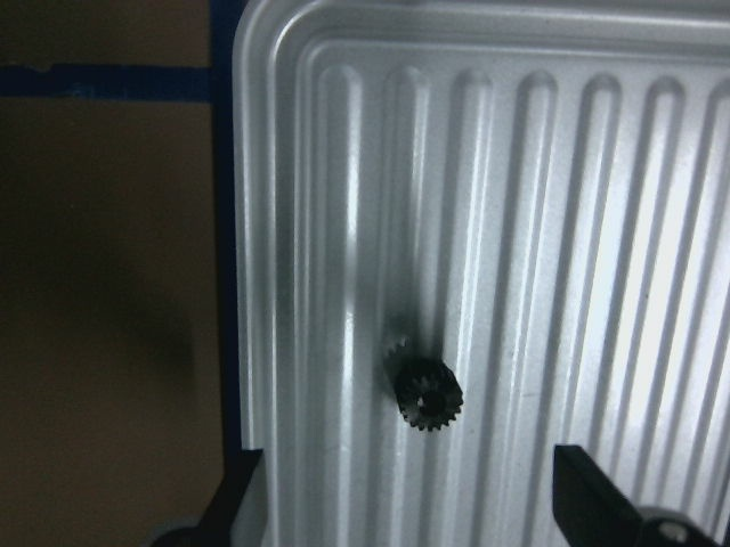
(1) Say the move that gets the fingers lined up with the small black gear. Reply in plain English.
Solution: To center the small black gear on the tool axis, the gripper moves 0.9 centimeters to the right and 1.6 centimeters up.
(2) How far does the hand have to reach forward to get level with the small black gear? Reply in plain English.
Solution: Along the gripper's pointing direction, the small black gear lies ahead of the fingertips by 1.7 centimeters.
